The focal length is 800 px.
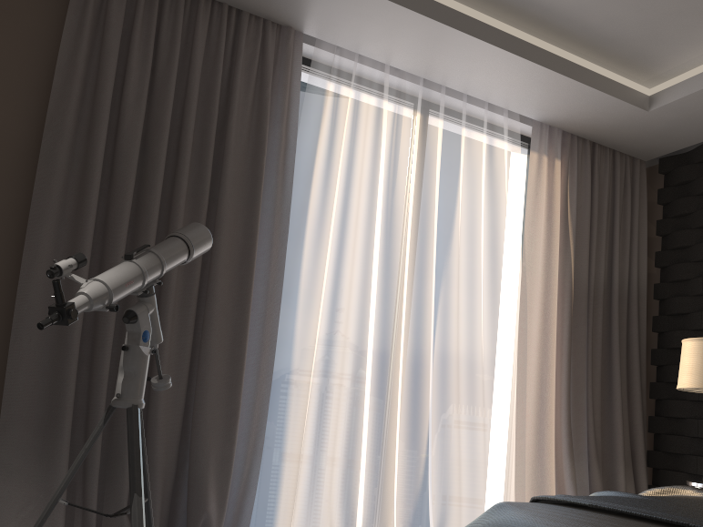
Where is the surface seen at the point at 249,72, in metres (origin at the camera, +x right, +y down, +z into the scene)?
(-0.45, -0.85, 3.65)

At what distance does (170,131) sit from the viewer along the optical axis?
3.48 m

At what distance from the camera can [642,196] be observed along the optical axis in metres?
4.95

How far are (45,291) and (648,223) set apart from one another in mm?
3596

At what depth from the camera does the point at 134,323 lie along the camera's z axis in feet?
8.64

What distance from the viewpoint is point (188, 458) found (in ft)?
10.9

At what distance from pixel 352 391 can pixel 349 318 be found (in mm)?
348

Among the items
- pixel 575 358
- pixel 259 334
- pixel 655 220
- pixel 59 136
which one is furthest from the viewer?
pixel 655 220

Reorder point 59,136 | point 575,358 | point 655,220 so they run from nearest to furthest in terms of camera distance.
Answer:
point 59,136, point 575,358, point 655,220

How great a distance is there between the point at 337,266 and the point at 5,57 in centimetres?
162

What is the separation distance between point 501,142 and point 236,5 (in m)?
1.61

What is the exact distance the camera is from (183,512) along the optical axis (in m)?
3.27

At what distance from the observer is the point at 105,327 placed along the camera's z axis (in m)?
3.15

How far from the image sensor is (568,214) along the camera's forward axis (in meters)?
4.56

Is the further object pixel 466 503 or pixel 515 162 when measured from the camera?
pixel 515 162

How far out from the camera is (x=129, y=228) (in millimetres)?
3341

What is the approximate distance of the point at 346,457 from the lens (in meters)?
3.75

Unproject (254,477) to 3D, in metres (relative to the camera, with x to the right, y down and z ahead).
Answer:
(-0.40, 0.90, 3.41)

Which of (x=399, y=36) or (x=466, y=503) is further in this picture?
(x=466, y=503)

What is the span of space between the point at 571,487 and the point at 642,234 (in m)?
1.68

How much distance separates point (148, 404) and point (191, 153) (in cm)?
106

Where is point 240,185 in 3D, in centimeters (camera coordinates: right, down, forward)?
(-48, -34, 354)

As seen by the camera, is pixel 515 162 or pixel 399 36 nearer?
pixel 399 36
